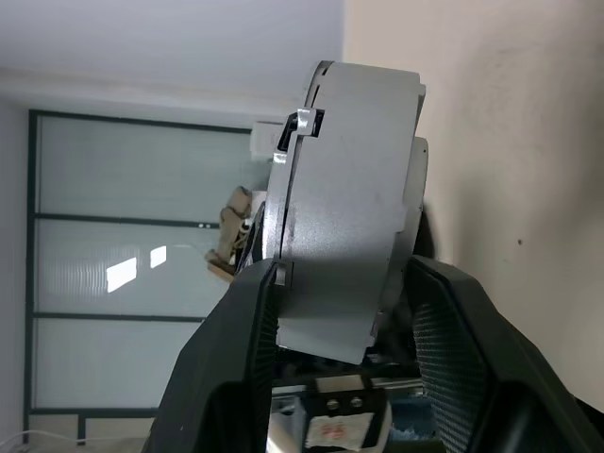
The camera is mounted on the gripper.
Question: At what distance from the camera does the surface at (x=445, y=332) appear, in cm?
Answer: 7.1 cm

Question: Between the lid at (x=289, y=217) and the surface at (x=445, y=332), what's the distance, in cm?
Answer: 4.2 cm

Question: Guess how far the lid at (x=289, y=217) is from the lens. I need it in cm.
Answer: 8.8 cm

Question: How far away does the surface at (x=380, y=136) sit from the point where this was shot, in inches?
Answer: 3.5 in

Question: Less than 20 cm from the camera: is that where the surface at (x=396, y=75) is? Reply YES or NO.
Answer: YES

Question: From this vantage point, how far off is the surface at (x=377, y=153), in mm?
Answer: 88 mm

